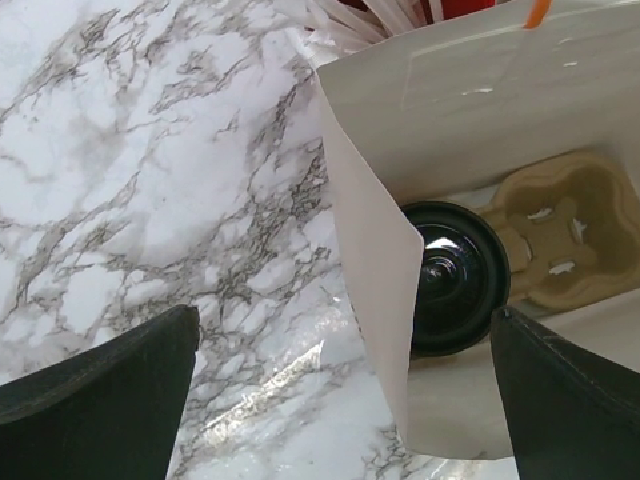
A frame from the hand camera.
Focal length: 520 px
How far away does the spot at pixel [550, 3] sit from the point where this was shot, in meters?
The spot at pixel [550, 3] sits about 0.151m away.
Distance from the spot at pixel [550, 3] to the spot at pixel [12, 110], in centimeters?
45.2cm or so.
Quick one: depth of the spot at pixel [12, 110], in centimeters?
About 46.1cm from the camera.
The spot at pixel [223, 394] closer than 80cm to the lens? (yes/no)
yes
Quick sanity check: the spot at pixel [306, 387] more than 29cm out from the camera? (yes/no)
yes
